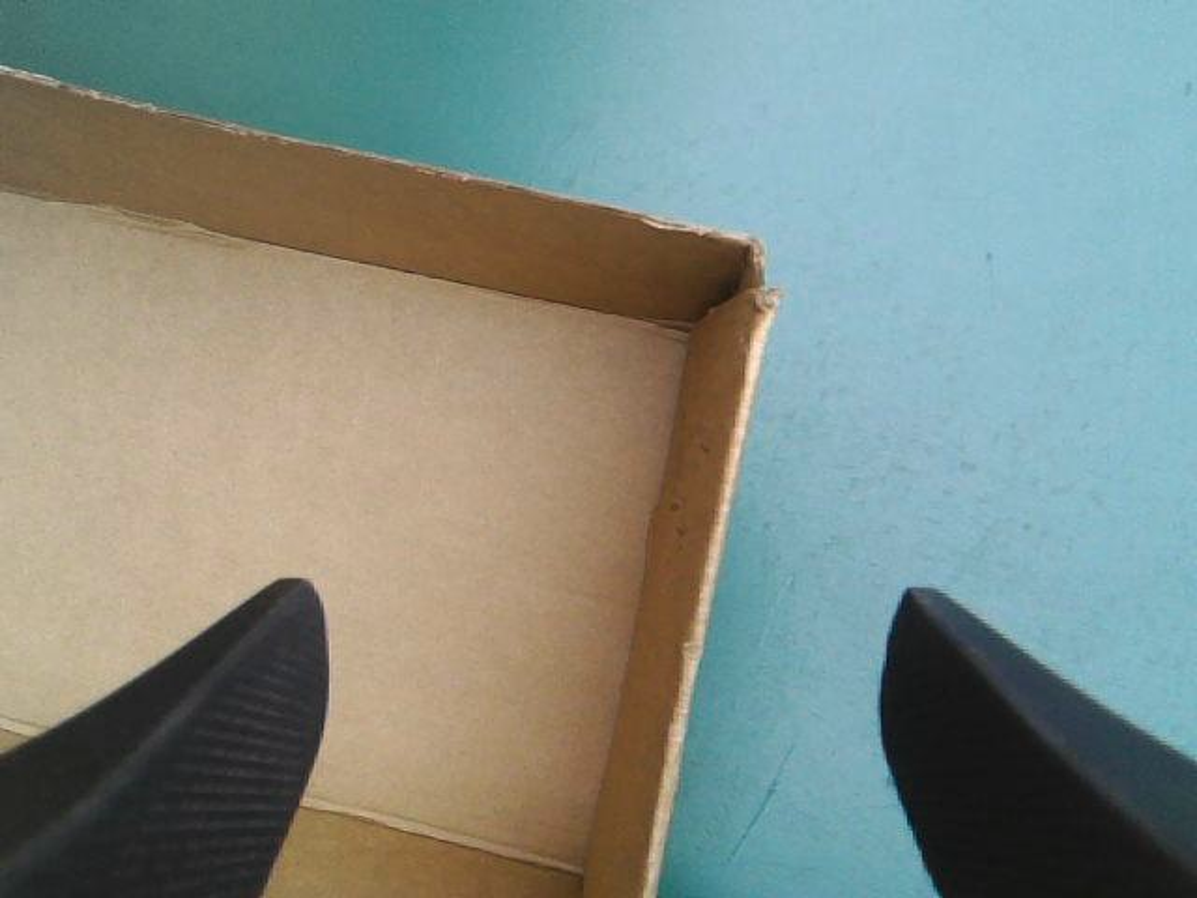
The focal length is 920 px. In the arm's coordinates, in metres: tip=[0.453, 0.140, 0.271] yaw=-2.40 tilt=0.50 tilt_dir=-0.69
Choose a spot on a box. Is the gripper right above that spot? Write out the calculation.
Box: pixel (451, 397)
Spot straight below the gripper: (634, 588)
Gap right in the picture ≈ -0.053 m
Gap up in the picture ≈ 0.052 m
Picture right, in the arm's axes = (cos(yaw), sin(yaw)) = (cos(-2.40), sin(-2.40)) = (-0.737, -0.675)
Picture up, in the arm's axes = (-sin(yaw), cos(yaw)) = (0.675, -0.737)
Move = gap right × picture right + gap up × picture up = -0.053 × (-0.737, -0.675) + 0.052 × (0.675, -0.737) = (0.074, -0.003) m
New position = tip + move = (0.453, 0.140) + (0.074, -0.003) = (0.527, 0.137) m
Distance to move = √(0.074² + (-0.003)²) = 0.074 m
Lined up (within 0.02 m)? 0.074 ≥ 0.02, so no
